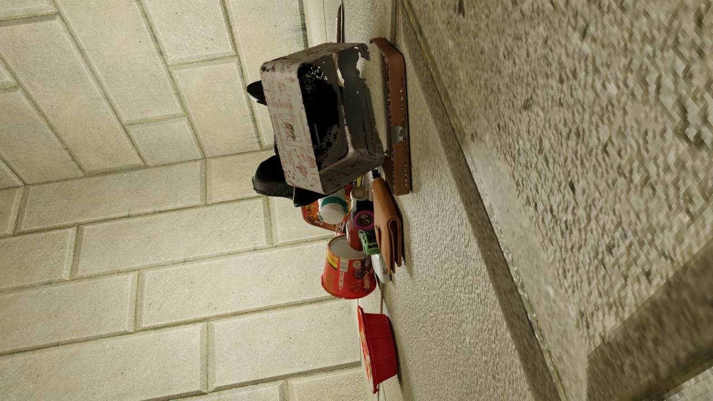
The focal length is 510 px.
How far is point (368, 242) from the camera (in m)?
0.991
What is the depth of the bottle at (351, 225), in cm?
111.0
